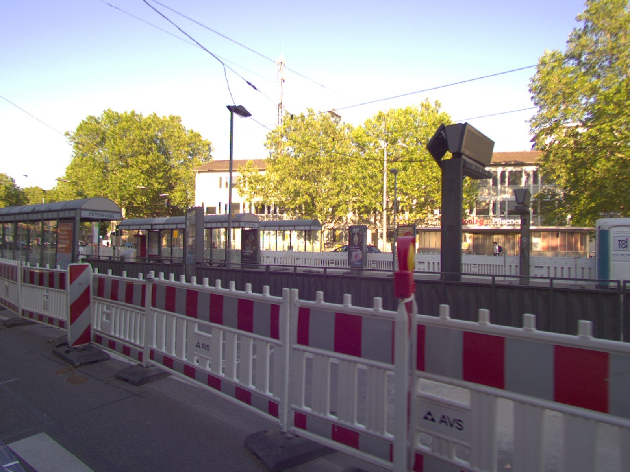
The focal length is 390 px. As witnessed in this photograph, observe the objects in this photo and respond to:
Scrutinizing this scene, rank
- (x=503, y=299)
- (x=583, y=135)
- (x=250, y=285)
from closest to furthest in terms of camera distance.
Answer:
(x=503, y=299)
(x=250, y=285)
(x=583, y=135)

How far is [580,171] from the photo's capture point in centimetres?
2886

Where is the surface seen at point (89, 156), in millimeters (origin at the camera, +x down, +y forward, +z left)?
(-12013, 58691, 34874)

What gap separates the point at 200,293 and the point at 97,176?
172ft

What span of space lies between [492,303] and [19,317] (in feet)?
27.2

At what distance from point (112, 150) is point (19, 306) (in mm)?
54796

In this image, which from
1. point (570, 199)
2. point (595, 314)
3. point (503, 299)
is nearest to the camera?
point (595, 314)

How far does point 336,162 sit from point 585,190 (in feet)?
73.3

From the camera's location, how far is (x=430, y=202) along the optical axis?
52971mm

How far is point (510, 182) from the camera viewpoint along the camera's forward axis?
169 feet

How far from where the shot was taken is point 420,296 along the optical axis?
6393 millimetres

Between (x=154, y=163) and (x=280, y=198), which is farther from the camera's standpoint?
(x=154, y=163)

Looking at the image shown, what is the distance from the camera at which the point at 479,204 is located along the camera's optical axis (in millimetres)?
52132

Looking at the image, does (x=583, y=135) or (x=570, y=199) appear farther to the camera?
(x=570, y=199)

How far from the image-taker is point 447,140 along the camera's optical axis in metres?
6.72

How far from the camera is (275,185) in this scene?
143 feet

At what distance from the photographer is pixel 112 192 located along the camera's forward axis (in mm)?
53473

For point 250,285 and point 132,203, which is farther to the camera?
point 132,203

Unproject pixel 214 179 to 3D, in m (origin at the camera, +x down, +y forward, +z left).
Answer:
(-8.11, 57.74, 15.04)

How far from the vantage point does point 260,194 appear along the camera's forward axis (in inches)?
1719

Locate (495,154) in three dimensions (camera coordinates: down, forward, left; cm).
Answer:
(-1120, 5740, -2550)

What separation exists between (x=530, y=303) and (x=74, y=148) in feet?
206

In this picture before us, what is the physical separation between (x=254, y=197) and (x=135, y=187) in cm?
2236
